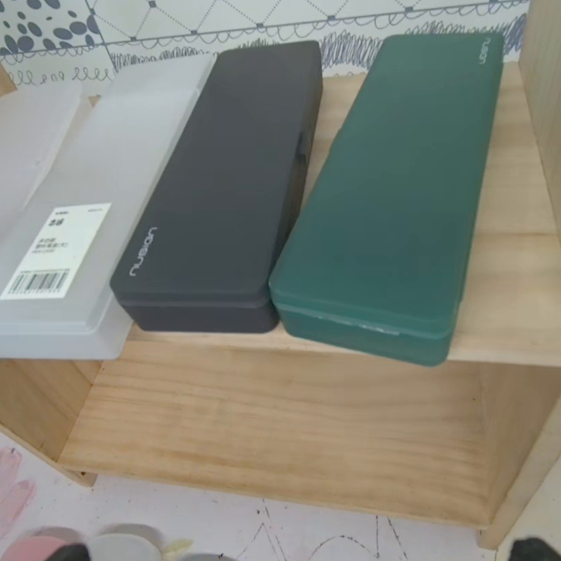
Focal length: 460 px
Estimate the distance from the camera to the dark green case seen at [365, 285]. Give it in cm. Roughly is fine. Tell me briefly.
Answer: 17 cm, roughly.
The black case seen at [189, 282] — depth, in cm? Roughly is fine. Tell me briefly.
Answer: About 18 cm.
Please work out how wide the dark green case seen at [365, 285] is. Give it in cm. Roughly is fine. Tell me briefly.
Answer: Around 7 cm across.
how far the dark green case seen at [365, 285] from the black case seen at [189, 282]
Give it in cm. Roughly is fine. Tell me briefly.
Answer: I'd say 7 cm.
